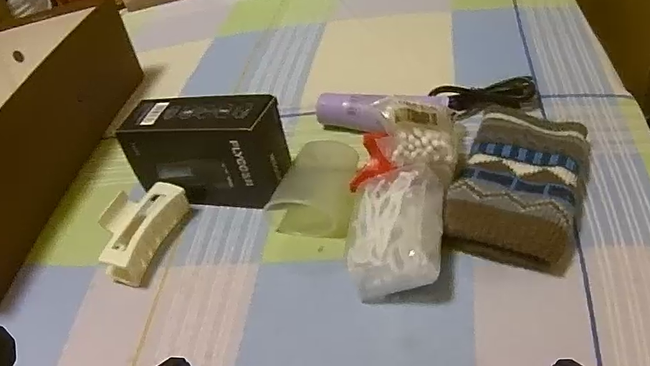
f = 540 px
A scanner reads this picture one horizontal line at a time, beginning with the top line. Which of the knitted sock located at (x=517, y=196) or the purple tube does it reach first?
the purple tube
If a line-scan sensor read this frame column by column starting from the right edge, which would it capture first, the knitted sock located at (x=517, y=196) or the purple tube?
the knitted sock
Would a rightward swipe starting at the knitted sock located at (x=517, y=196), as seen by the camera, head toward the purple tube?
no
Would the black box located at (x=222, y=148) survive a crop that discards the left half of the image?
no
